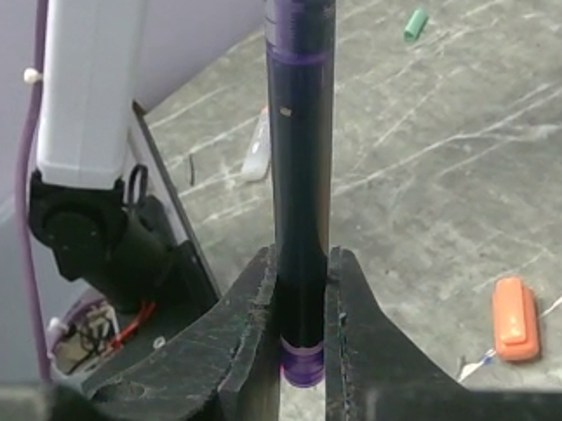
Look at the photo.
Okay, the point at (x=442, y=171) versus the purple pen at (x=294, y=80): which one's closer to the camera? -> the purple pen at (x=294, y=80)
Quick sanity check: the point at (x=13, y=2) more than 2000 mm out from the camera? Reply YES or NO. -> NO
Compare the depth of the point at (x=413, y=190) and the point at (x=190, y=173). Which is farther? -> the point at (x=190, y=173)
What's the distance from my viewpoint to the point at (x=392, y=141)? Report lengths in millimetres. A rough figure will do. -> 542 mm
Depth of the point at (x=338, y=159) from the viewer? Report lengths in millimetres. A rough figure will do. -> 565 mm
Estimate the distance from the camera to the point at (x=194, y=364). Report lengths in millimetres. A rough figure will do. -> 85 mm
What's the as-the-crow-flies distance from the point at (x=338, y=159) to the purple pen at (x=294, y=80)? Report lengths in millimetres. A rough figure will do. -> 471 mm
